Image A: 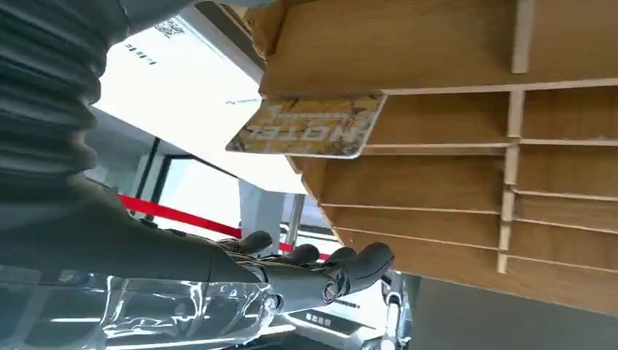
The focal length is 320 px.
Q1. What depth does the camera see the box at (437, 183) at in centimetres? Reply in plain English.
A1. That's 16.2 centimeters.

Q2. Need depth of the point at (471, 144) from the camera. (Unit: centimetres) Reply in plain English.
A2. Around 11.9 centimeters.

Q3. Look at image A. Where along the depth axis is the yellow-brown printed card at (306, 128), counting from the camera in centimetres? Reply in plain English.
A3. Close to 11.3 centimeters.

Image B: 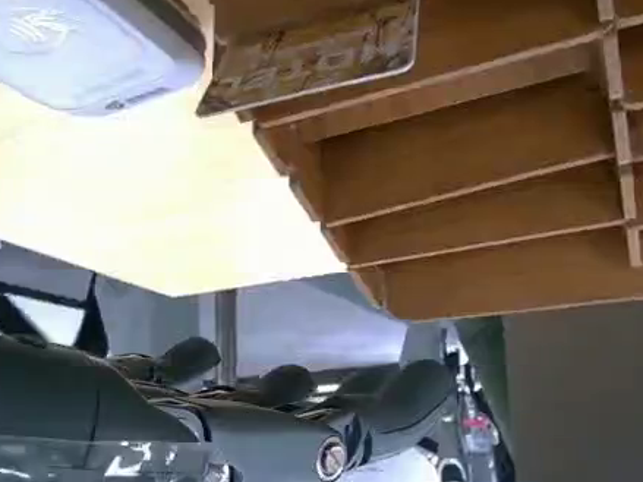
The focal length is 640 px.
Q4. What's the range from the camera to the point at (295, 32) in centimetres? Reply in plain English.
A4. 16.6 centimeters, roughly.

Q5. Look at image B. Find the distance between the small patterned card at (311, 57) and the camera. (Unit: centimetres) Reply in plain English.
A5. Somewhere near 15.2 centimeters.

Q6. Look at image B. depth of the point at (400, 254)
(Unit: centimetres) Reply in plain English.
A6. 24.2 centimeters.

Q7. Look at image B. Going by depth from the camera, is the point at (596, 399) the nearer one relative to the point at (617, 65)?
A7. no

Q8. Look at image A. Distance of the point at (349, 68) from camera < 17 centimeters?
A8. yes

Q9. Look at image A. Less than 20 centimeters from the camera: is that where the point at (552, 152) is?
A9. yes

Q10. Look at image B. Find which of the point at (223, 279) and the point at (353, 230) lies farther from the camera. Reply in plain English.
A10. The point at (223, 279) sits farther back.

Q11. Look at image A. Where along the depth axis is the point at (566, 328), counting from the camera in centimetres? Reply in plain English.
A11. About 24.7 centimeters from the camera.

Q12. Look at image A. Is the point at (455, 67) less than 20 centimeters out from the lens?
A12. yes

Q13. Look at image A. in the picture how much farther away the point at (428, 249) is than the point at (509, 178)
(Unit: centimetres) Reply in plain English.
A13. Around 7.9 centimeters deeper.

